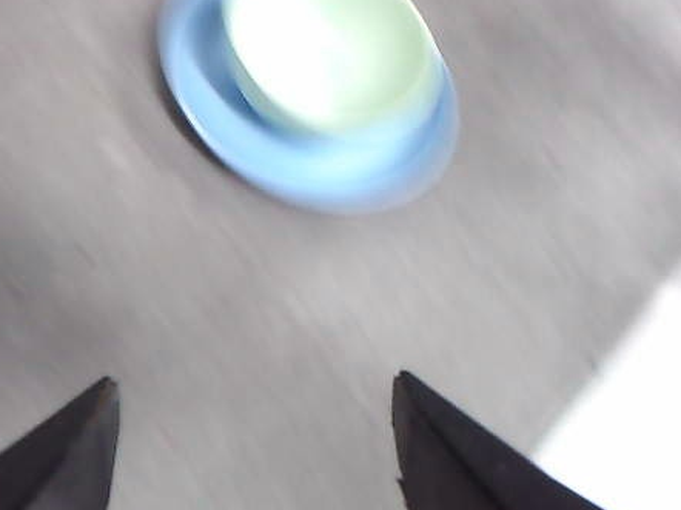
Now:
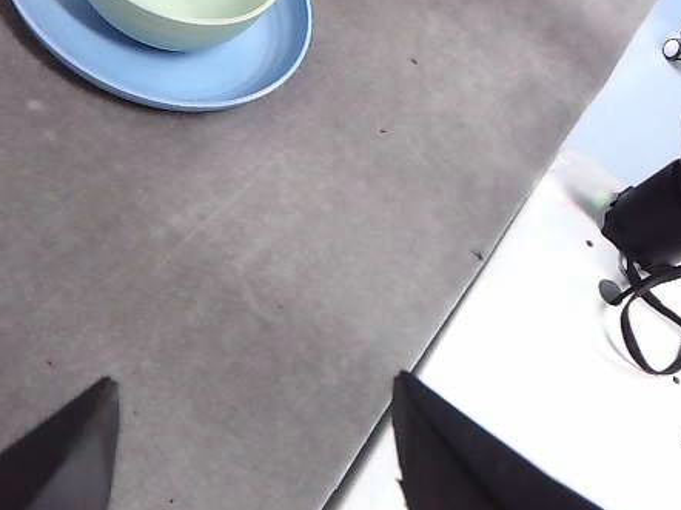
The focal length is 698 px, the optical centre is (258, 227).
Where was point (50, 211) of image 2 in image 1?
[183, 290]
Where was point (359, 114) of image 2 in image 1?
[485, 207]
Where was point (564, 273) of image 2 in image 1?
out of view
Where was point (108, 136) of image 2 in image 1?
[242, 217]
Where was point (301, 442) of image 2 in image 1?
out of view
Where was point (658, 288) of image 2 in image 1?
out of view
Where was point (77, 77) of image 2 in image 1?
[219, 156]
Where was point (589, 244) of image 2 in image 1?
out of view
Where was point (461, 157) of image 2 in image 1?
[586, 260]
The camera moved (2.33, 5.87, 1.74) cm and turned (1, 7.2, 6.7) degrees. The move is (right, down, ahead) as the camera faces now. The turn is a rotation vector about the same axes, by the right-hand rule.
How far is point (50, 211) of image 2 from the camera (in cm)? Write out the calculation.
In image 1: (183, 290)
Lens distortion: small
Corrected for the turn = (183, 290) rotated by (-1, -7.2, -6.7) degrees = (101, 317)
Parallax in y = 317 - 211 = 106 px
Pixels from centre = 317 - 227 = 90 px
Depth = (focal length · move down - pixels from centre · move ahead) / parallax = (698 · 5.87 - 90 · 1.74) / 106 = (4097.26 - 156.6) / 106 = 3940.66 / 106 = 37.2 cm
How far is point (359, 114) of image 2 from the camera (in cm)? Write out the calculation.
In image 1: (485, 207)
Lens distortion: small
Corrected for the turn = (485, 207) rotated by (-1, -7.2, -6.7) degrees = (388, 199)
Parallax in y = 199 - 114 = 85 px
Pixels from centre = 199 - 227 = -28 px
Depth = (focal length · move down - pixels from centre · move ahead) / parallax = (698 · 5.87 - (-28) · 1.74) / 85 = (4097.26 - (-48.72)) / 85 = 4145.98 / 85 = 48.8 cm
